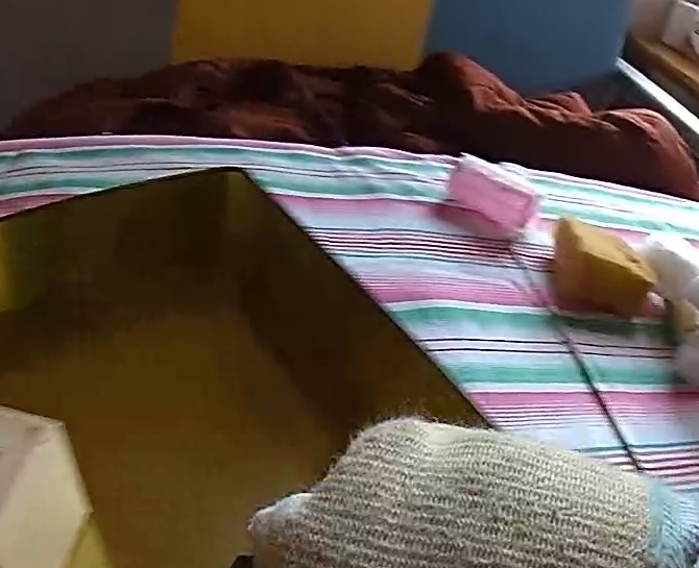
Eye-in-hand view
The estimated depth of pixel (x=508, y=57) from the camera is 39 inches.
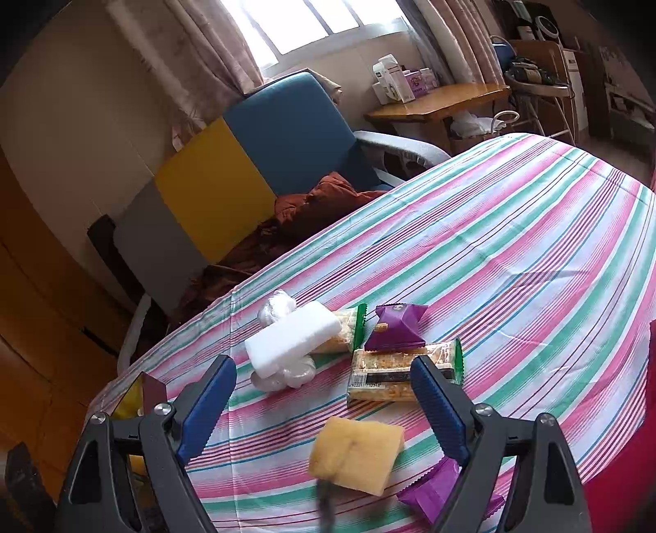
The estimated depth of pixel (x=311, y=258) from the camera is 16 inches.
